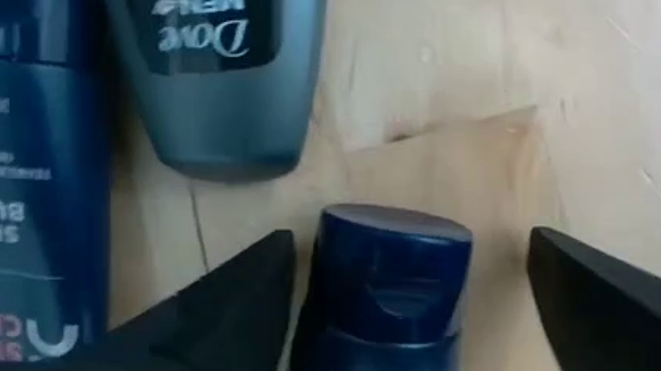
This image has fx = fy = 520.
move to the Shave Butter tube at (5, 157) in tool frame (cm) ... 7.7 left, 2.5 up, 0.9 back
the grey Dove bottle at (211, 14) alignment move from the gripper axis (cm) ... 3.8 left, 5.0 up
